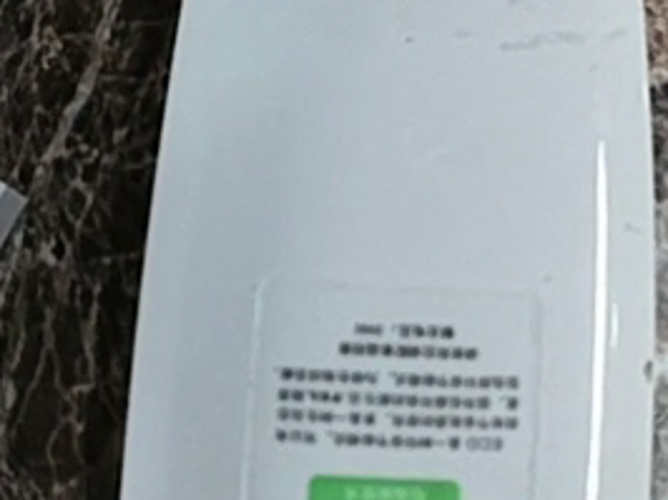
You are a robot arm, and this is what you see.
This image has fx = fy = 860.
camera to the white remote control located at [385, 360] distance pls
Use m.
0.086 metres
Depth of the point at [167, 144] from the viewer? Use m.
0.092 metres
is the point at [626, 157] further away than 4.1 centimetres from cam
yes
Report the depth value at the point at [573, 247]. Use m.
0.088 metres
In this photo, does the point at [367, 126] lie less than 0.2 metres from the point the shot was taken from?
yes
